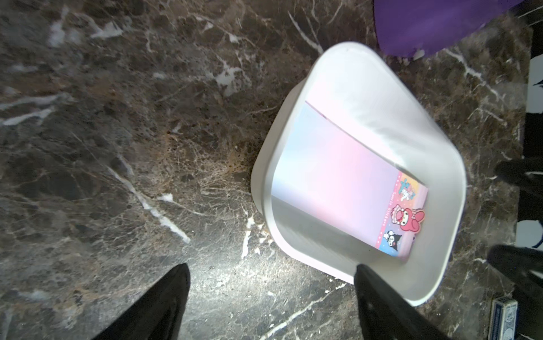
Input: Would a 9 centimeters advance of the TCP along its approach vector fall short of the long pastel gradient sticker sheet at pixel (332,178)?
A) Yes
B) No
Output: A) Yes
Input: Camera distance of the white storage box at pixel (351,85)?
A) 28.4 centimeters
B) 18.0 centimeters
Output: B) 18.0 centimeters
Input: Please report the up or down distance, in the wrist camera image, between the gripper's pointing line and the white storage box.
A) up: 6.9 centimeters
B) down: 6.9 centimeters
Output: A) up: 6.9 centimeters
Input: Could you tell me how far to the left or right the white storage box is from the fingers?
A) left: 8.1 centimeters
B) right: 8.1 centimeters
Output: B) right: 8.1 centimeters
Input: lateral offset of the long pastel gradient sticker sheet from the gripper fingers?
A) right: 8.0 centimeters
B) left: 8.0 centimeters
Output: A) right: 8.0 centimeters
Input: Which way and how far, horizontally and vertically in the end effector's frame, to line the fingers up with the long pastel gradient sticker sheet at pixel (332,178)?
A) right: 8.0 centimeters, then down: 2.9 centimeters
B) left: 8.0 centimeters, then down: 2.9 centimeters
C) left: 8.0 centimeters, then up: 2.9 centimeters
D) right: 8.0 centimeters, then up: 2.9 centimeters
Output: A) right: 8.0 centimeters, then down: 2.9 centimeters
